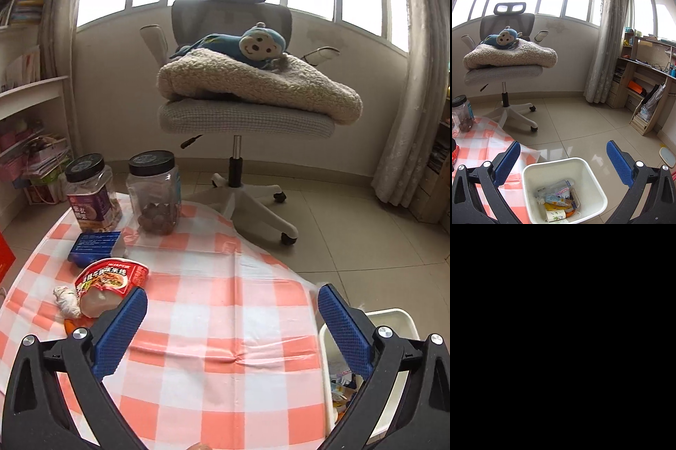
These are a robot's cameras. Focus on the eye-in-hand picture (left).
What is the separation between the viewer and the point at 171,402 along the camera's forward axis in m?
0.20

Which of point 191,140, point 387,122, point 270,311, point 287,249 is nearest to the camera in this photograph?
point 270,311

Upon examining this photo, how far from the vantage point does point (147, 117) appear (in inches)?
42.90

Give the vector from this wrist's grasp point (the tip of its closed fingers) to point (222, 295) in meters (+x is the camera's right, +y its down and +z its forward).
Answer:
(-0.009, 0.079, 0.209)

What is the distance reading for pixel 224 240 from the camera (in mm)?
438

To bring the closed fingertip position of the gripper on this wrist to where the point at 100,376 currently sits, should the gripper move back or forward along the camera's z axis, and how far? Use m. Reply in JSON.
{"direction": "back", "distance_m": 0.076}

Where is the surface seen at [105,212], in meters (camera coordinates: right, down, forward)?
(-0.260, -0.029, 0.410)

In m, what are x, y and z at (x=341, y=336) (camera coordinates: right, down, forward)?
(0.053, 0.051, 0.077)

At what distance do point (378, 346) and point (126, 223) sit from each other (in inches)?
20.25

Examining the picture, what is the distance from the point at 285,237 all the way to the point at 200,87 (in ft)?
2.01

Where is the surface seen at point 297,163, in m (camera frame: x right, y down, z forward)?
(0.458, -0.396, 1.265)

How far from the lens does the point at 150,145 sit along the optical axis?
3.936ft

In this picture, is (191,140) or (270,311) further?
(191,140)

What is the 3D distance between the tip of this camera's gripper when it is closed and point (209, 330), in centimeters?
20.1

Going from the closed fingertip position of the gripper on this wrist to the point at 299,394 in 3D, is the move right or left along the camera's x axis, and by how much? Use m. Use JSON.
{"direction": "right", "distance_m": 0.093}

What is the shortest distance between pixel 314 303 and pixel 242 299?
0.14m

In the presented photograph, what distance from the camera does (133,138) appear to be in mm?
1158

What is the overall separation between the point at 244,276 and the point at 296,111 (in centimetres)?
40.2

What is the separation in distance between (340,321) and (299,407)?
0.23 meters

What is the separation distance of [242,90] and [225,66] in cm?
7.0

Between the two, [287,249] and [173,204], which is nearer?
[173,204]

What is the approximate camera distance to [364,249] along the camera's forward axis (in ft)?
2.67

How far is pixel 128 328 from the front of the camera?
85 millimetres

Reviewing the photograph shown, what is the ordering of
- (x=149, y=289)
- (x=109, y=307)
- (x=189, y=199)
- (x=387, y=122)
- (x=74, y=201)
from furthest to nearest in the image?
(x=387, y=122) > (x=189, y=199) > (x=74, y=201) > (x=149, y=289) > (x=109, y=307)

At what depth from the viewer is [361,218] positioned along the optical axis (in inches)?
39.36

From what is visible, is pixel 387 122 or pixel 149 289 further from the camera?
pixel 387 122

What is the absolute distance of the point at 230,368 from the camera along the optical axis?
24.1 centimetres
